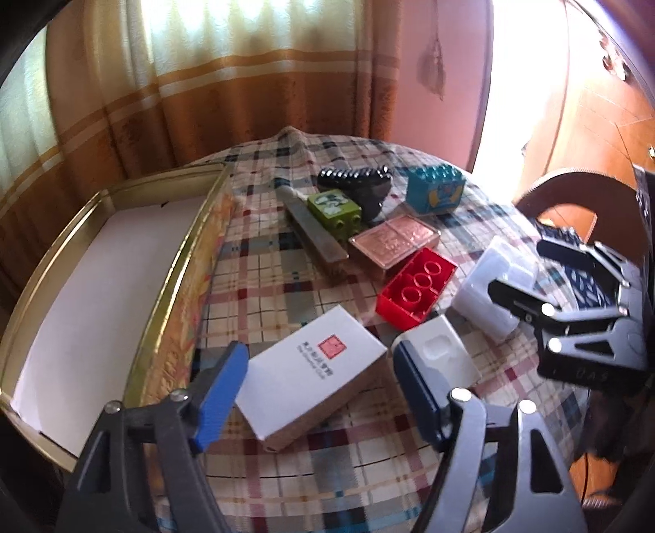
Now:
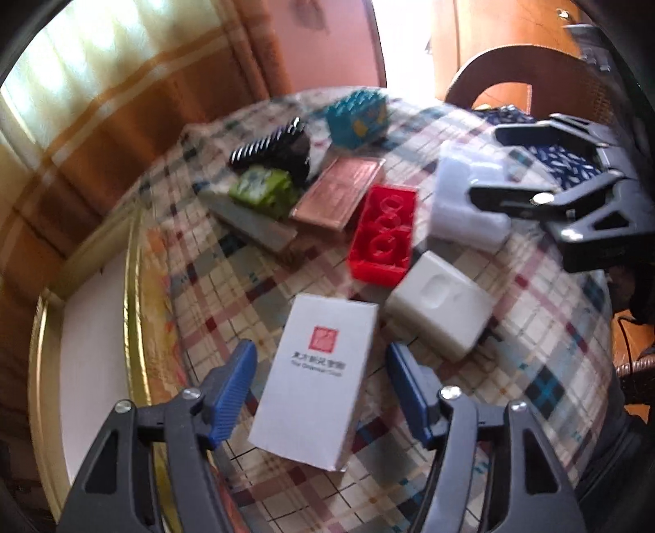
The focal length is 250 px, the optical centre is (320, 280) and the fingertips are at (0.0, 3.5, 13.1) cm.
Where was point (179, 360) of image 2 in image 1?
[200, 307]
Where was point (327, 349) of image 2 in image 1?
[330, 355]
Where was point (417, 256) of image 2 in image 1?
[434, 315]
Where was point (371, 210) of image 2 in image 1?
[413, 265]
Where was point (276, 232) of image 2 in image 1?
[332, 249]
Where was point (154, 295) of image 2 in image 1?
[207, 247]
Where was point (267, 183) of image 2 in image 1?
[341, 207]
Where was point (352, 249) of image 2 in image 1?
[386, 288]
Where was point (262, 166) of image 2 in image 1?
[342, 193]
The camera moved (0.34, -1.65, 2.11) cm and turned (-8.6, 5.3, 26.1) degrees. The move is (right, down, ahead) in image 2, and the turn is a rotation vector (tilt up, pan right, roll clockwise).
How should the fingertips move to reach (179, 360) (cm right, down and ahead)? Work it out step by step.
Same point in image 1: (200, 307)
Lens distortion: too large to triangulate
Depth by eye ≈ 13.4 cm
Right of the camera ≈ -8.9 cm
Down from the camera ≈ 5.0 cm
From the fingertips = (right, down, depth) - fingertips = (-8.9, 5.0, 13.4) - (0.0, 3.5, 13.1) = (-8.9, 1.5, 0.3) cm
Between the fingers? no
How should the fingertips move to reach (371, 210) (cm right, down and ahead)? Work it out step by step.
Same point in image 1: (413, 265)
Lens distortion: small
With the camera's turn undone = (413, 265) rotated by (8.6, -5.3, -26.1) degrees = (366, 194)
Parallax in y = 194 - 210 = -16 px
Pixels from centre = 194 - 280 = -86 px
Depth = (focal length · move down - pixels from centre · move ahead) / parallax = (250 · (-1.65) - (-86) · 2.11) / (-16) = (-412.5 - (-181.46)) / (-16) = -231.04 / (-16) = 14.4 cm
Right of the camera ≈ 3.1 cm
Down from the camera ≈ -4.2 cm
From the fingertips = (right, down, depth) - fingertips = (3.1, -4.2, 14.4) - (0.0, 3.5, 13.1) = (3.1, -7.7, 1.3) cm
Between the fingers? no
